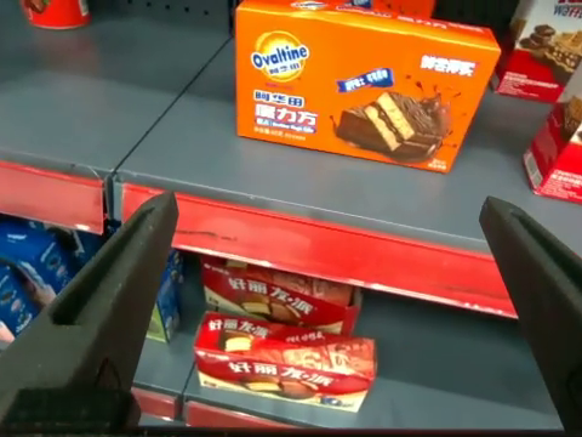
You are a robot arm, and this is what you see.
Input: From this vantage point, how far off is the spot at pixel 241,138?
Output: ~34cm.
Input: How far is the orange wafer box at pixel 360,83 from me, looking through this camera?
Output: ~29cm.
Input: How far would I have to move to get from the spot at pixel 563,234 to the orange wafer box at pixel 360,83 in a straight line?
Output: ~19cm.
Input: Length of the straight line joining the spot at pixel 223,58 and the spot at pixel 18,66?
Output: ~20cm.
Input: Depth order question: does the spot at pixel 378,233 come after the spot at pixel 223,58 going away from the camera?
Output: No.
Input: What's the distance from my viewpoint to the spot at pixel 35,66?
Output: ~40cm.
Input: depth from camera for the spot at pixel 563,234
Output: ~29cm.
